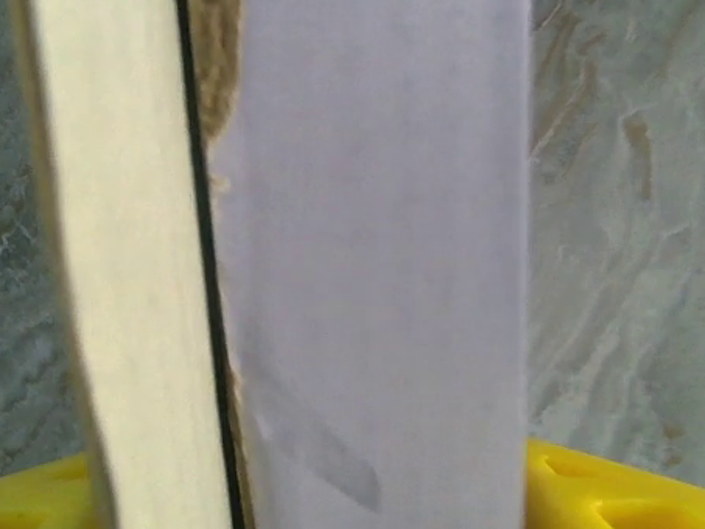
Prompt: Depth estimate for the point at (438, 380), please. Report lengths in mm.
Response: about 63 millimetres

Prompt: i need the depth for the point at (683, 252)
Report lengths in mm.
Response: about 174 millimetres

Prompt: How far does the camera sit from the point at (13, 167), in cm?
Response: about 25.4 centimetres

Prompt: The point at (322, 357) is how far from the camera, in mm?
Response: about 61 millimetres

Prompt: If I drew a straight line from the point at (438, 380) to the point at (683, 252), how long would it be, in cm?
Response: about 13.9 centimetres

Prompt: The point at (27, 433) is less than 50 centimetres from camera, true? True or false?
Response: true

